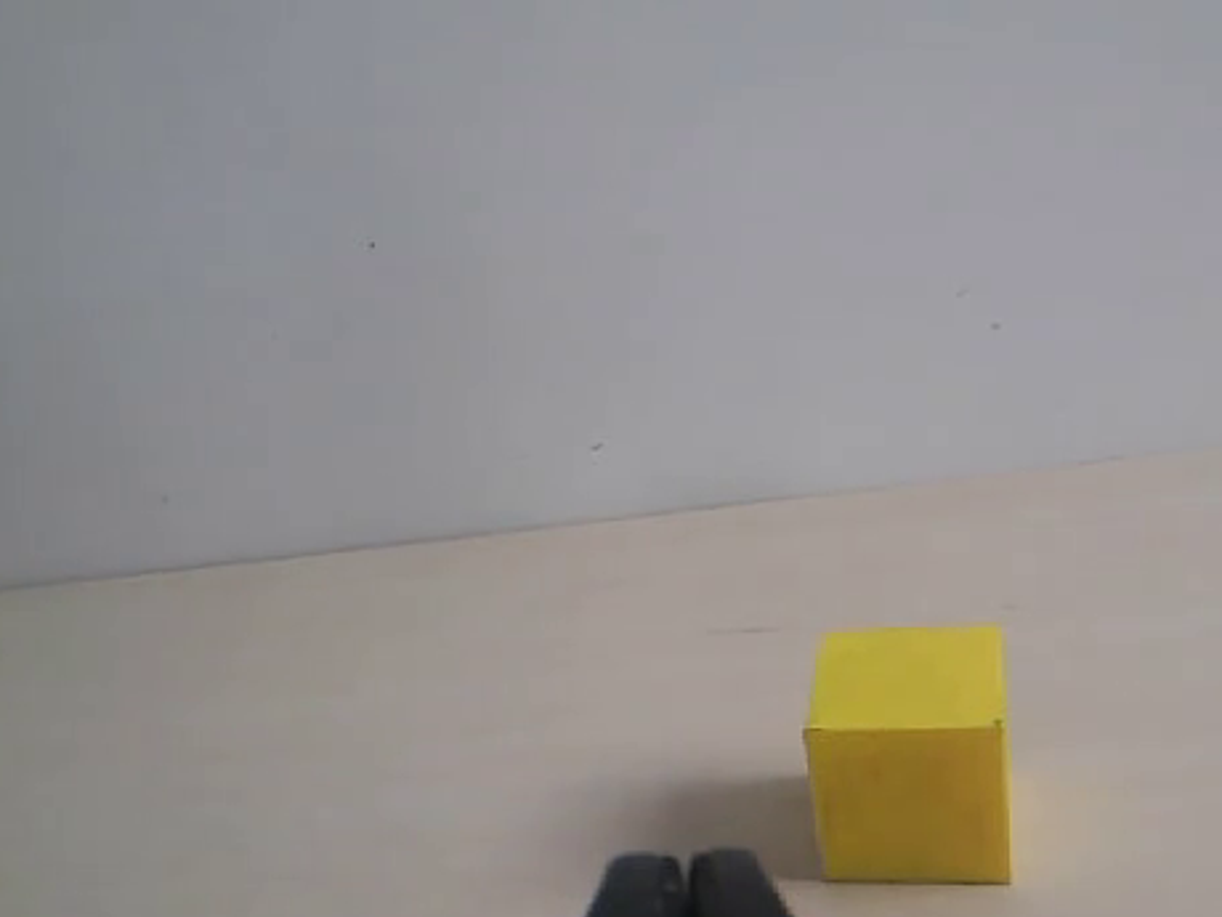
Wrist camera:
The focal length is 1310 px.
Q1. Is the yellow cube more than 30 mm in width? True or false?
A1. True

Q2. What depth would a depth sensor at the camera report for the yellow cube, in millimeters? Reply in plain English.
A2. I'd estimate 375 mm.

